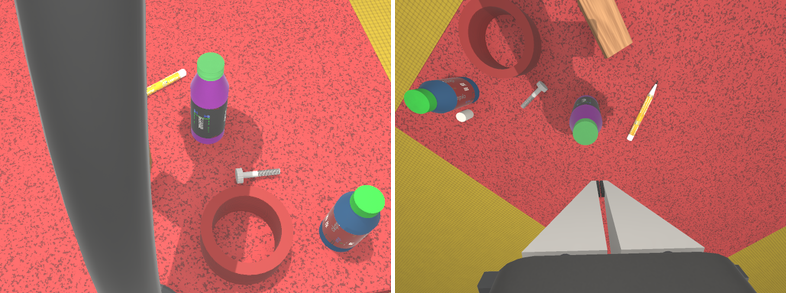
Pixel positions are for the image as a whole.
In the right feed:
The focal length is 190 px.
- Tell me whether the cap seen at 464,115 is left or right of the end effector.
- left
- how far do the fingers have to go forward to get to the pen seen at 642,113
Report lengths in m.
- 0.219m
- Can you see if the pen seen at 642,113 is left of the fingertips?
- nope
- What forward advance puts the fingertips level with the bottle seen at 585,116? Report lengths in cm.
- 11.2cm
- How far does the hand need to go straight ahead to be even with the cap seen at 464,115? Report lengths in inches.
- 8.3in
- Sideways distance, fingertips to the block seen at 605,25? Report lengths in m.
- right: 0.020m
